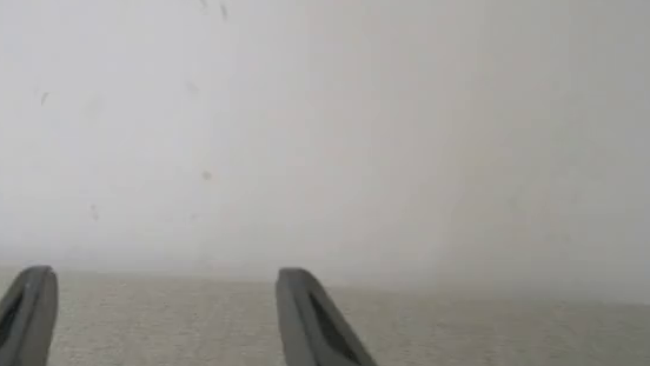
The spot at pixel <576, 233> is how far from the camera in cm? 55.9 cm
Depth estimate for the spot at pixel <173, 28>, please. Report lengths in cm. 47.4 cm
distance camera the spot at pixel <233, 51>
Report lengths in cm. 48.4 cm
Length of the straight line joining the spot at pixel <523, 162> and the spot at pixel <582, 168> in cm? 4.5 cm
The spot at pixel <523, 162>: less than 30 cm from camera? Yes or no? no
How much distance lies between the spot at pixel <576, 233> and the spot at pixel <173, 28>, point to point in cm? 38.5 cm
